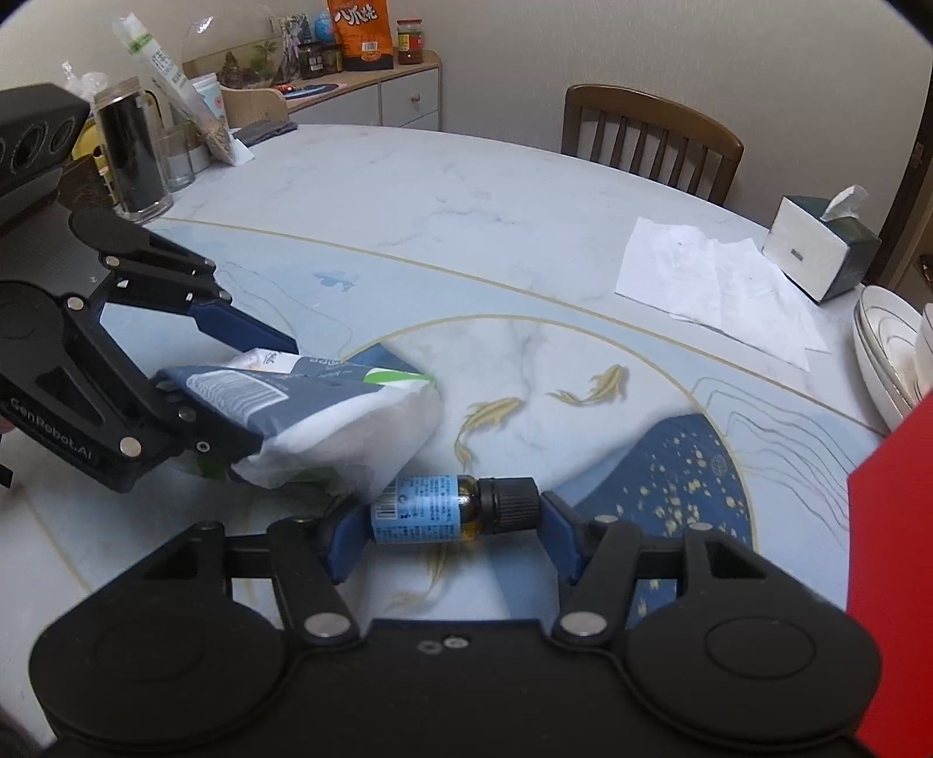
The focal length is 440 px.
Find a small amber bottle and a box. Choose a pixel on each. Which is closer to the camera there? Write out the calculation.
Small amber bottle: at (419, 509), depth ≈ 13.6 cm
Box: at (802, 251), depth ≈ 30.2 cm
Depths: 13.6 < 30.2
Closer: small amber bottle
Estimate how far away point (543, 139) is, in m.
1.02
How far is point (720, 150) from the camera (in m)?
0.73
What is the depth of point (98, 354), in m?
0.10
